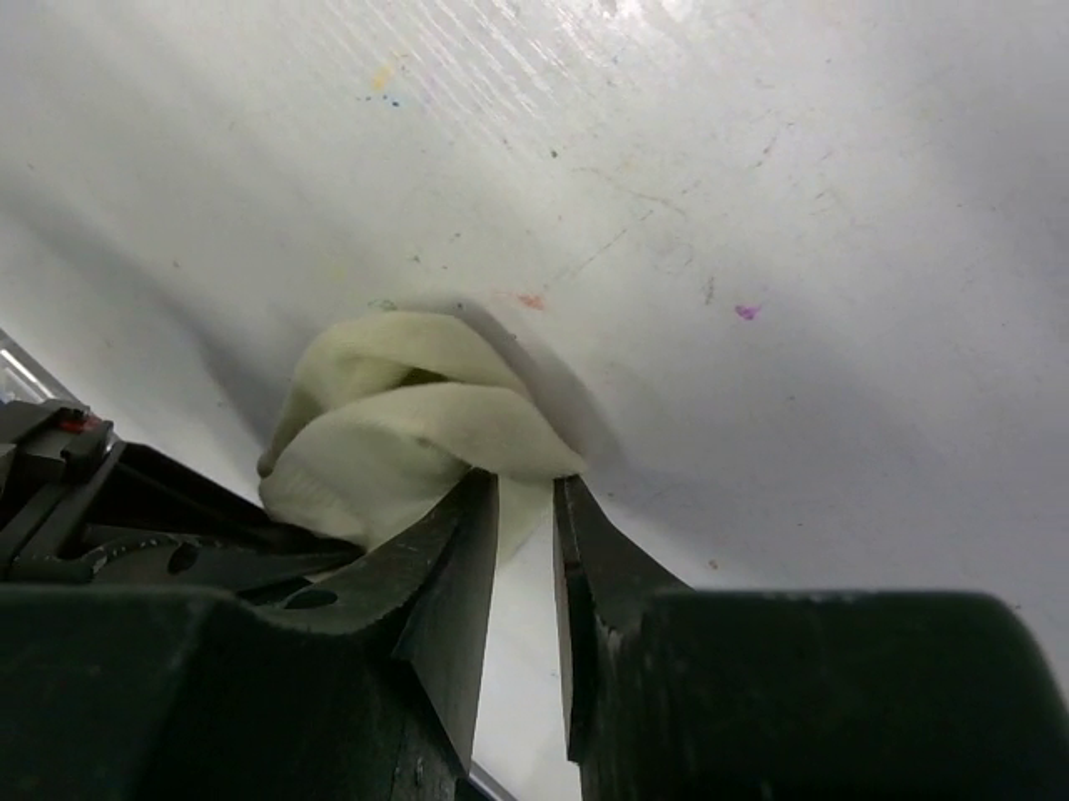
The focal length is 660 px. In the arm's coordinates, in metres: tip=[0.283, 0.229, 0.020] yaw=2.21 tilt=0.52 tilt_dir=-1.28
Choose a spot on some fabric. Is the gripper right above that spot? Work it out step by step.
Fabric: at (403, 401)
Where the gripper would land: (524, 478)
Gap right in the picture ≈ -0.023 m
Gap up in the picture ≈ 0.021 m
Picture right, in the arm's axes = (cos(yaw), sin(yaw)) = (cos(2.21), sin(2.21)) = (-0.597, 0.803)
Picture up, in the arm's axes = (-sin(yaw), cos(yaw)) = (-0.803, -0.597)
Move = gap right × picture right + gap up × picture up = -0.023 × (-0.597, 0.803) + 0.021 × (-0.803, -0.597) = (-0.003, -0.031) m
Target = tip + move = (0.283, 0.229) + (-0.003, -0.031) = (0.280, 0.198) m
Length of the move = √((-0.003)² + (-0.031)²) = 0.031 m
Lined up (within 0.02 m)? 0.031 ≥ 0.02, so no
